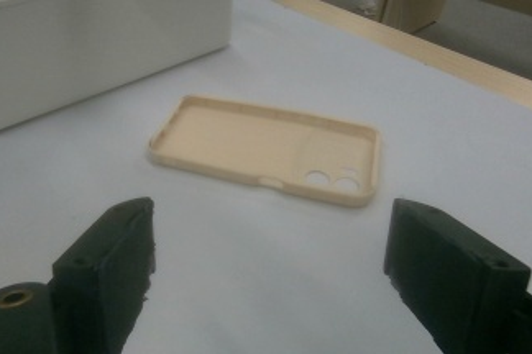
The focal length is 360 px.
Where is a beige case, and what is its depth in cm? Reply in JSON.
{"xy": [294, 151], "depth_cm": 27.6}
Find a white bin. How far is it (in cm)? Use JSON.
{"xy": [13, 58], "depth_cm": 26.2}
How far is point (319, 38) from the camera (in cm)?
40.0
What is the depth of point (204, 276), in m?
0.21
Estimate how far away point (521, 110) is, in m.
0.31
